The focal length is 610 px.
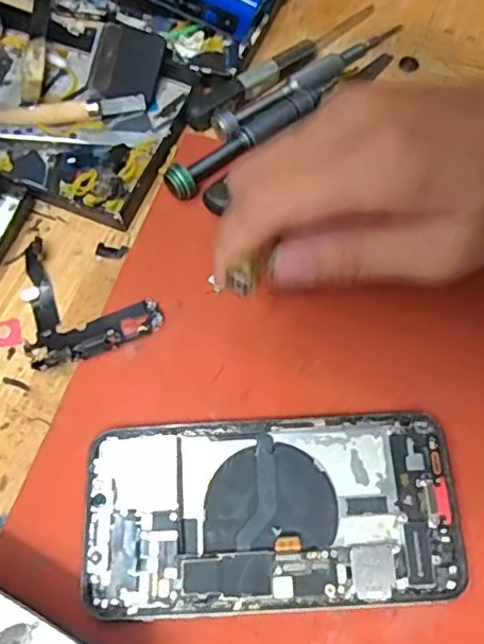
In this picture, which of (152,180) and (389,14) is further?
(389,14)

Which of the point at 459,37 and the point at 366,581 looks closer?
the point at 366,581

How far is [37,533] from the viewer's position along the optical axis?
0.840 feet

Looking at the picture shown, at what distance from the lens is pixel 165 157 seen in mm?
316

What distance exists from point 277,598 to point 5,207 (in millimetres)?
223

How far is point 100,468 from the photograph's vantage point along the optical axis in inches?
10.11

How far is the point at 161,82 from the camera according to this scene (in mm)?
335

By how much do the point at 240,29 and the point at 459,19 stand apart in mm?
128

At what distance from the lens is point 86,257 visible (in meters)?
0.305

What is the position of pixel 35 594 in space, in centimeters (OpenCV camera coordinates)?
(-8.0, 10.5, 24.4)

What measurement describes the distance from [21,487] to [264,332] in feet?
0.401

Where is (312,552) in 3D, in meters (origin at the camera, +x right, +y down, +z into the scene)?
(0.028, 0.090, 0.244)

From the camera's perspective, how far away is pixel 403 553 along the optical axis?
242 millimetres

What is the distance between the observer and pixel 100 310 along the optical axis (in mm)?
294

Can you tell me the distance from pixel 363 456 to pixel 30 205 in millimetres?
206

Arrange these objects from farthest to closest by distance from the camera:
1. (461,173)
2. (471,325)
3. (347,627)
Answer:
(471,325), (347,627), (461,173)

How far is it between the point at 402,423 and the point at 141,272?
0.140m

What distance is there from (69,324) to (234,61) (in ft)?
0.580

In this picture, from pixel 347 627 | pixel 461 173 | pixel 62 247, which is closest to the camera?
pixel 461 173

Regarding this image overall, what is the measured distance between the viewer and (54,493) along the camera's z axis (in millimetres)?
261

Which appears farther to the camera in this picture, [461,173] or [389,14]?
[389,14]

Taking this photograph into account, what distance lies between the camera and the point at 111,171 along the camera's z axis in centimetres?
30.9

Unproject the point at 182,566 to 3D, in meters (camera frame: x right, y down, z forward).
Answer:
(-0.023, 0.094, 0.243)
